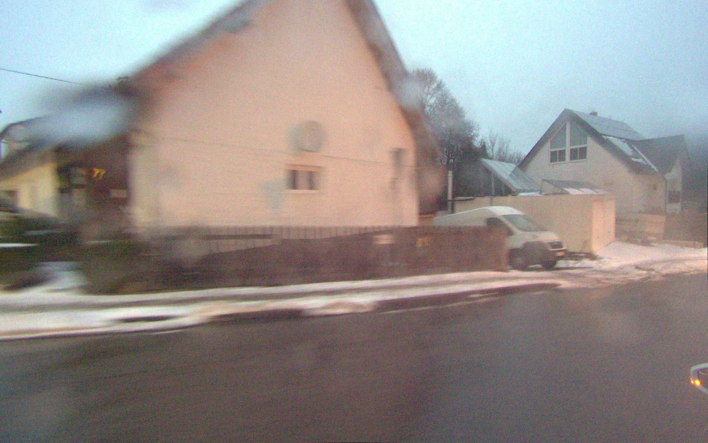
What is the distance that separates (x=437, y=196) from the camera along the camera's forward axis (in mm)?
19231

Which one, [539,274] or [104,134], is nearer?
[104,134]

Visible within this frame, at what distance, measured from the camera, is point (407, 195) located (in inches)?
554

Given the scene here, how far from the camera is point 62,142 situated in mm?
11722

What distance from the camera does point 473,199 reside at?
58.4ft

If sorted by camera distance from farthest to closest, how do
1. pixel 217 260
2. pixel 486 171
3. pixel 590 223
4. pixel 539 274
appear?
pixel 486 171 > pixel 590 223 > pixel 539 274 > pixel 217 260

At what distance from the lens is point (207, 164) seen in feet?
26.0

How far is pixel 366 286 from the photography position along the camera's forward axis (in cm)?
805

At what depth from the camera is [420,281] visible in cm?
849

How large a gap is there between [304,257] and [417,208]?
10861 mm

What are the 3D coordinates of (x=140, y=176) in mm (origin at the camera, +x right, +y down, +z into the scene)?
(-4555, -960, 7651)

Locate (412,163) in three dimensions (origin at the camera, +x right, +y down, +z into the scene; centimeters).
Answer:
(221, -231, 1434)

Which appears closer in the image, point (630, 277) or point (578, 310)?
point (630, 277)

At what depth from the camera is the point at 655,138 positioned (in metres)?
31.6

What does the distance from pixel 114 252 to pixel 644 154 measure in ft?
126

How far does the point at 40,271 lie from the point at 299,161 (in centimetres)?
595

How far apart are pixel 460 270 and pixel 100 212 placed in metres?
9.45

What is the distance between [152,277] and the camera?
712cm

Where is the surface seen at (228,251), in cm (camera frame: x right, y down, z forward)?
(-269, 56, 759)

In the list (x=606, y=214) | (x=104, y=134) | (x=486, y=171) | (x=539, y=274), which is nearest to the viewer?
(x=104, y=134)

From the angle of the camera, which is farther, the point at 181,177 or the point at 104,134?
the point at 104,134

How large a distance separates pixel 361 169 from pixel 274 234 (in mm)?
5124

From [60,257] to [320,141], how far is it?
7.53 m
